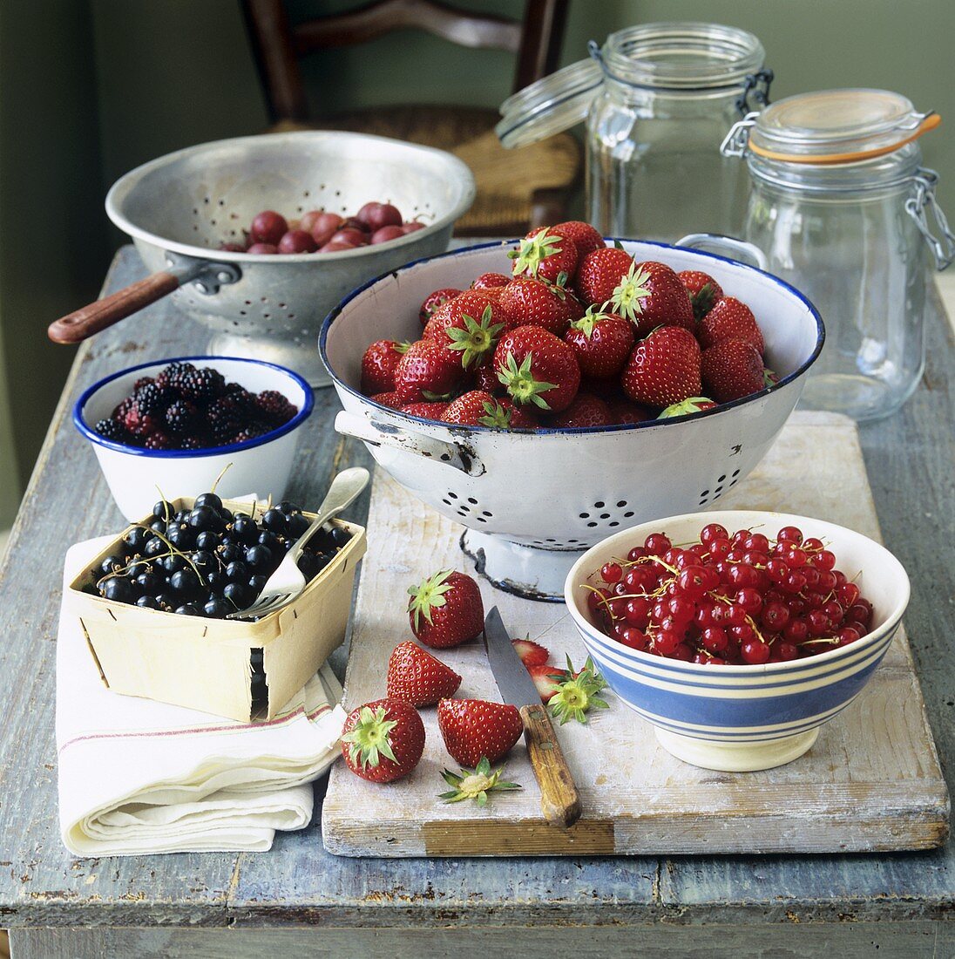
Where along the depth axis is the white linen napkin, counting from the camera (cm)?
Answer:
Roughly 86.8 centimeters.
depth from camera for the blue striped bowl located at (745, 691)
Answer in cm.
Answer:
Roughly 79.8 centimeters.
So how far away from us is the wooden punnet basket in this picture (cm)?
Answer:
Roughly 88.1 centimeters.
